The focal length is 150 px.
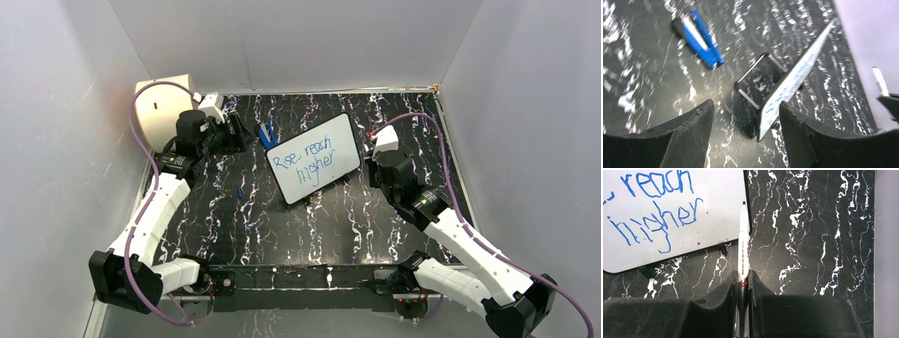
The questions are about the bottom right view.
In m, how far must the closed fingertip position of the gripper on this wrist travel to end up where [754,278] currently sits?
0.03

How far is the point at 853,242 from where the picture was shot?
16.03 inches

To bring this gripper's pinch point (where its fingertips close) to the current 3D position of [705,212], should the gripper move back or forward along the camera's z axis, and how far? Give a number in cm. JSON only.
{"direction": "forward", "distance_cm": 11.9}

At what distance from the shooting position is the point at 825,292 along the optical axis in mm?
367

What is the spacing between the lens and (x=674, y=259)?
33.4 centimetres

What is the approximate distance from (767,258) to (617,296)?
0.33 meters

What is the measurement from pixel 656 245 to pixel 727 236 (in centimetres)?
13.5

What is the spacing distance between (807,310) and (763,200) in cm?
39.7

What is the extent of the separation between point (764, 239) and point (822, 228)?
16.4 cm

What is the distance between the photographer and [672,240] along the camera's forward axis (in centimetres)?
28.5

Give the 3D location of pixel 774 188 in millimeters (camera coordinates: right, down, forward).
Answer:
(63, -181, 409)

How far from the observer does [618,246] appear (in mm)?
259

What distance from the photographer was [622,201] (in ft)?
0.72

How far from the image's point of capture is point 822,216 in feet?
1.35

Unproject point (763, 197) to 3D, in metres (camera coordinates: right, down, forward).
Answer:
(0.033, -0.152, 0.398)

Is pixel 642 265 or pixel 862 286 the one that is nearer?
pixel 642 265

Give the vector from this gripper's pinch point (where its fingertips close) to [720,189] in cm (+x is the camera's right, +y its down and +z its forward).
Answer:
(-4.3, -12.7, 10.1)

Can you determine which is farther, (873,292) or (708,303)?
(873,292)

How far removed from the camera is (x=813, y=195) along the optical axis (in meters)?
0.42

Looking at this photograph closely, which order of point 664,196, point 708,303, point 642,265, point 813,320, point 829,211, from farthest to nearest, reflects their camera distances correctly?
1. point 829,211
2. point 642,265
3. point 664,196
4. point 708,303
5. point 813,320

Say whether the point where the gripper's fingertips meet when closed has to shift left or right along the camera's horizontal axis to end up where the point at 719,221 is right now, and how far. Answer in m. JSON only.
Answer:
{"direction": "left", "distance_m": 0.053}

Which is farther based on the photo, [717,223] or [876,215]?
[876,215]

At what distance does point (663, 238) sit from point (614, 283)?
0.15 m

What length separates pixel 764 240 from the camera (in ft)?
1.23

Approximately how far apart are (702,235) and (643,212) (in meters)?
0.10

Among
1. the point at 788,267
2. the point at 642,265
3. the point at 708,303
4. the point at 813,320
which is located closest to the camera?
the point at 813,320

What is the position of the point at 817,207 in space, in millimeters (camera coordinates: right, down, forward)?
(182, -132, 415)
